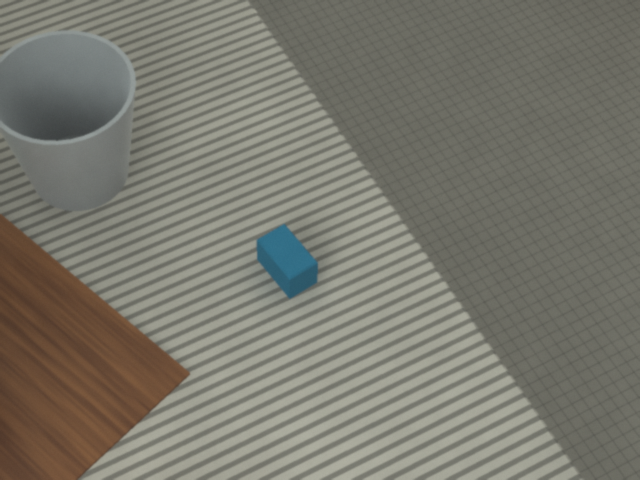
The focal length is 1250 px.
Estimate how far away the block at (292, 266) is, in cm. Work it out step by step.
Actual span: about 4.2 cm
Opposite edges: (265, 234), (308, 286)
Span in pixels = sqrt((308 - 265)^2 + (286 - 234)^2) = 67 px
Depth = focal length * actual span / span in pixels = 1250 * 4.2 / 67 = 78.4 cm
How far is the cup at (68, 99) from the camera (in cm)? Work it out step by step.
Actual span: about 11.5 cm
Opposite edges: (68, 31), (68, 210)
Span in pixels = 210 - 31 = 179 px
Depth = focal length * actual span / span in pixels = 1250 * 11.5 / 179 = 80.3 cm
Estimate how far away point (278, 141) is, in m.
0.851
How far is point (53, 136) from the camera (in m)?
0.838
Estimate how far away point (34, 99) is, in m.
0.808
